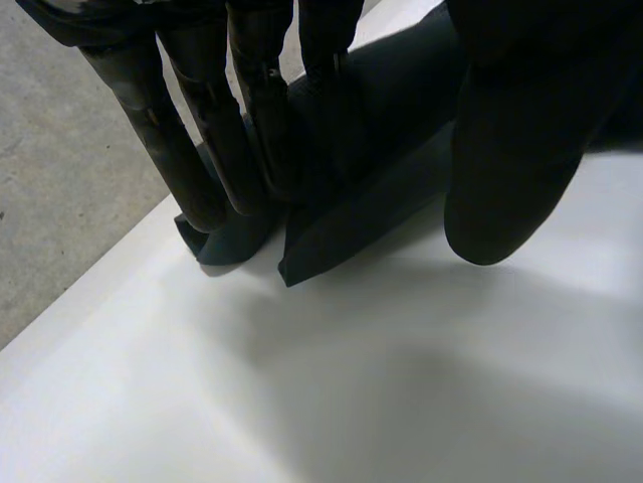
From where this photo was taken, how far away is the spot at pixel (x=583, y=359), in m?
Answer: 0.154
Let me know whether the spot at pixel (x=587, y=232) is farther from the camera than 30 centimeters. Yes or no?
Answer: No
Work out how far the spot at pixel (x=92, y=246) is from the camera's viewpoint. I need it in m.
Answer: 0.468
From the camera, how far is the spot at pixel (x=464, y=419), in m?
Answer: 0.154
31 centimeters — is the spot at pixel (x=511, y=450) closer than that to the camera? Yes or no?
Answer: Yes
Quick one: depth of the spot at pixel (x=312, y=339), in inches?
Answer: 8.3
